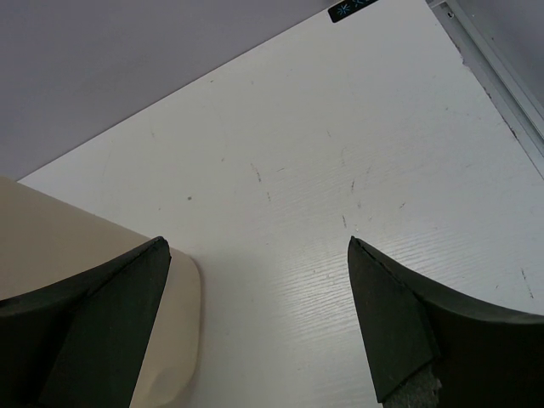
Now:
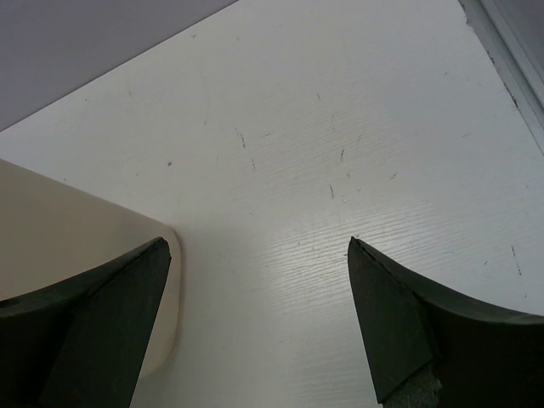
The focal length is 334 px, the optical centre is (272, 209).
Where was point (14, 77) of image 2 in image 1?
[49, 123]
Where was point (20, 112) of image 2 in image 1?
[52, 154]
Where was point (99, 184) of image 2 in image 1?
[124, 219]
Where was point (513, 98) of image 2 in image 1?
[512, 129]
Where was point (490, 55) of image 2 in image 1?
[487, 91]
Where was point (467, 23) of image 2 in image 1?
[464, 63]
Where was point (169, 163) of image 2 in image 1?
[189, 197]
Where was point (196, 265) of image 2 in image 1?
[216, 294]
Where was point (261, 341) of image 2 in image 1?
[280, 368]
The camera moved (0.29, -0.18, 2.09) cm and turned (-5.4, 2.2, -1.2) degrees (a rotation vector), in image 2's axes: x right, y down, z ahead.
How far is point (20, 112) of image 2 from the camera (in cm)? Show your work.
In image 1: (52, 154)
Lens distortion: small
Corrected for the turn = (52, 154) rotated by (5.4, -2.2, 1.2) degrees = (30, 114)
Shift in x = 30 - 20 = 10 px
Pixels from centre = 30 - 272 = -242 px
Depth = (focal length · move right - pixels from centre · move ahead) / shift = (334 · 0.29 - (-242) · 2.09) / 10 = (96.86 - (-505.78)) / 10 = 602.64 / 10 = 60.3 cm
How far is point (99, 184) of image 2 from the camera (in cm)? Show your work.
In image 1: (124, 219)
Lens distortion: small
Corrected for the turn = (124, 219) rotated by (5.4, -2.2, 1.2) degrees = (108, 184)
Shift in x = 108 - 99 = 9 px, too small to triangulate
Estimated depth ≈ 49.3 cm
